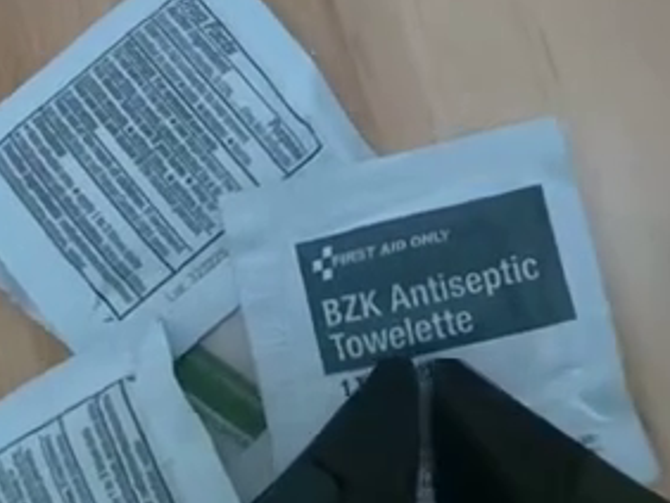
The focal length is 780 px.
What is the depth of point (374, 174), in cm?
11.3
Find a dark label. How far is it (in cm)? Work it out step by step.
Position in the image: (440, 278)
Edge pixels: (312, 309), (557, 252)
Apparent span = sqrt((557 - 312)^2 + (309 - 252)^2) = 252 px
True span: about 3.6 cm
Distance = focal length * true span / apparent span = 780 * 3.6 / 252 = 11.1 cm
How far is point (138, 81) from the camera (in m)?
0.119
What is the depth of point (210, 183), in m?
0.116
